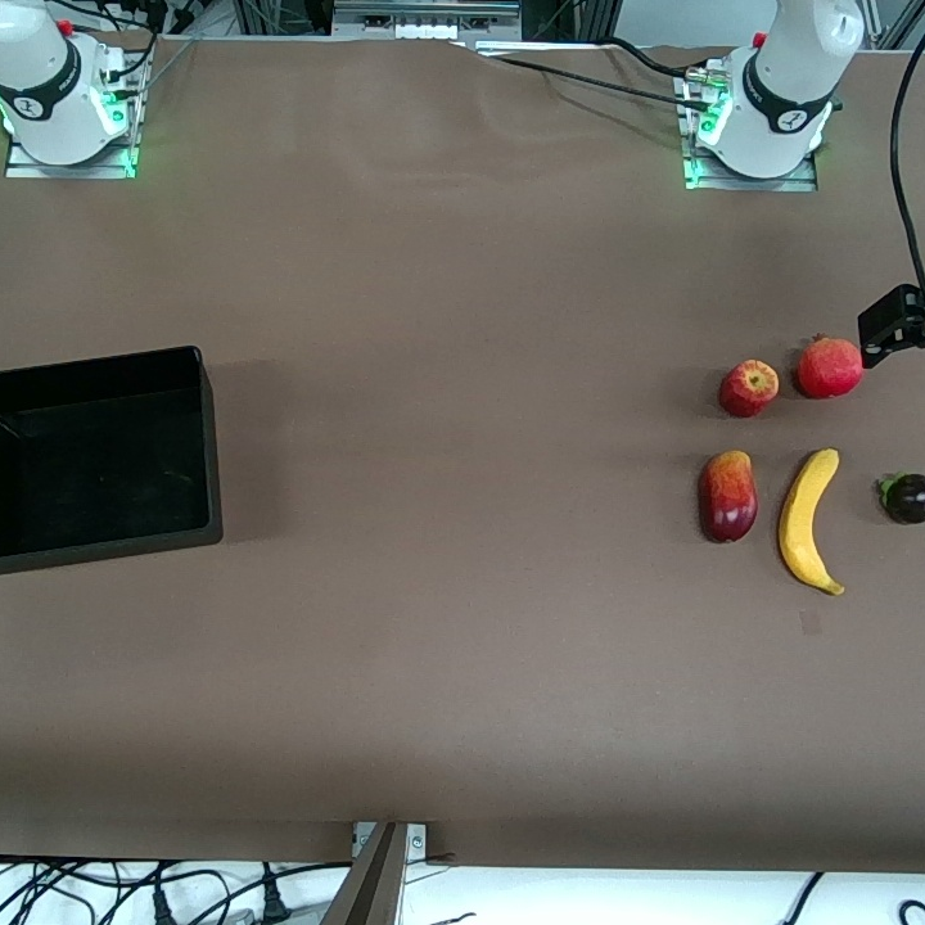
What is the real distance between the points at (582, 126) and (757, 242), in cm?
31.4
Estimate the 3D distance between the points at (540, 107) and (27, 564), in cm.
99.1
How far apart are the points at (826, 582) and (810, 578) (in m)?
0.019
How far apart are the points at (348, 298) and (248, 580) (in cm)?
42.1
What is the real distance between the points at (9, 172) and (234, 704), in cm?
86.3
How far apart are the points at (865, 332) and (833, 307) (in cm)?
58.3
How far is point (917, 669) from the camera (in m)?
1.028
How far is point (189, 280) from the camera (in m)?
1.204
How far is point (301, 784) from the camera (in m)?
0.983
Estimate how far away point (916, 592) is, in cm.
105.7
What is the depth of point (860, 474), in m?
1.106
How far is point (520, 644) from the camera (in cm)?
103.5
